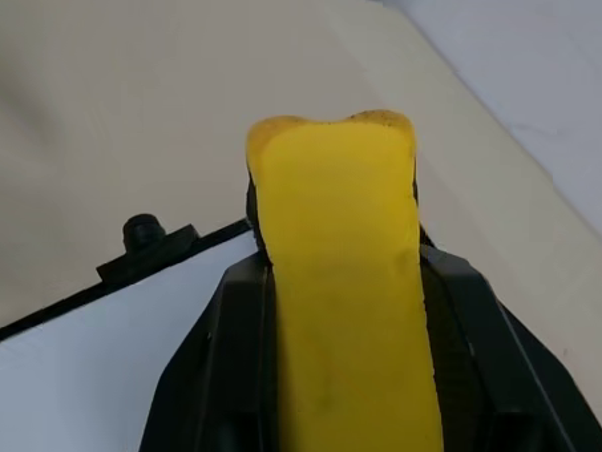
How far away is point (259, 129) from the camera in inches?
3.61

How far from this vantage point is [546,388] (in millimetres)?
65

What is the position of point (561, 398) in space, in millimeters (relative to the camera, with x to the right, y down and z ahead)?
(32, 21, 65)

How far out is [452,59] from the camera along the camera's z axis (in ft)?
2.40

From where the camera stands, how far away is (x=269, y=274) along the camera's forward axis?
85 mm

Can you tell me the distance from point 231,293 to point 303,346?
0.01 m

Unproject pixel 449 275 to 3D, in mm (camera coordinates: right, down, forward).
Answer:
(23, 8, 80)

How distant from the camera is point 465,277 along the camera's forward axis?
3.15 inches

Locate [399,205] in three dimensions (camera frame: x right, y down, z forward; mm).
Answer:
(16, -3, 86)

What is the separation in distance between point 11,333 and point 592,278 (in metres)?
0.53

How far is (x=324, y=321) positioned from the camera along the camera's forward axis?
0.08 metres

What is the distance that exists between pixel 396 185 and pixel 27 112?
252 millimetres

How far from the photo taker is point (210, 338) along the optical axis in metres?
0.07

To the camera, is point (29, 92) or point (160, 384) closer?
point (160, 384)

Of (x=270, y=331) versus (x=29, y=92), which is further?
(x=29, y=92)

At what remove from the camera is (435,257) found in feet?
0.29

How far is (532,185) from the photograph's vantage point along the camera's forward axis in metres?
0.60

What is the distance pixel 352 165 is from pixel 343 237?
0.49 inches

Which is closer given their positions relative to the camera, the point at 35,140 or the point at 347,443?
the point at 347,443

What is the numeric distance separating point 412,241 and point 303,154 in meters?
0.02

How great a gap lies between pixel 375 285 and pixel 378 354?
10 millimetres
